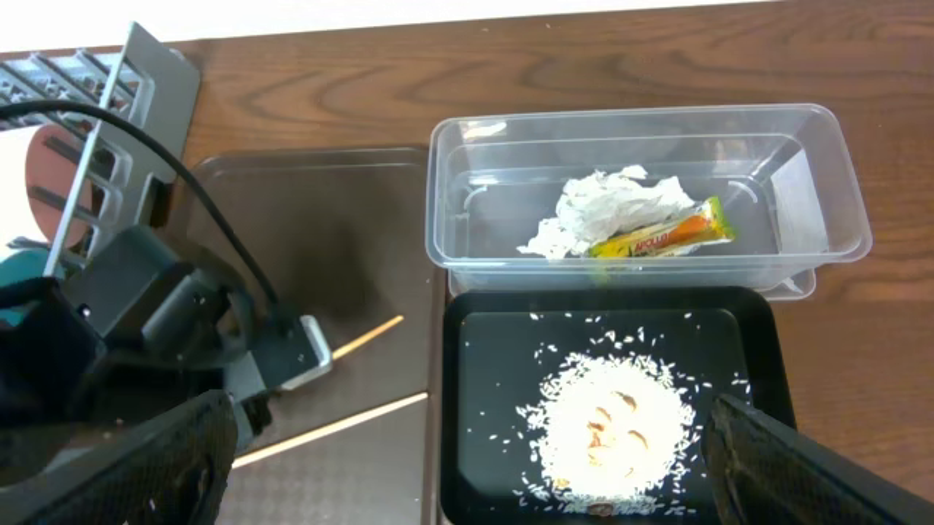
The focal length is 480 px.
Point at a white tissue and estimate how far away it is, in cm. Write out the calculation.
Pixel: (607, 206)
Endpoints: (586, 178), (611, 236)
Size in the image = sqrt((611 - 586)^2 + (236 - 178)^2) = 63 px
Actual size: about 6.0 cm
Distance = focal length * actual size / size in the image = 480 * 6.0 / 63 = 45.7 cm
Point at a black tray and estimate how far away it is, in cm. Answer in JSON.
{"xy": [493, 374], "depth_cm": 42.2}
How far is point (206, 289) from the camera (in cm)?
26.3
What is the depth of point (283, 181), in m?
0.515
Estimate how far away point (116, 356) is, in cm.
23.8
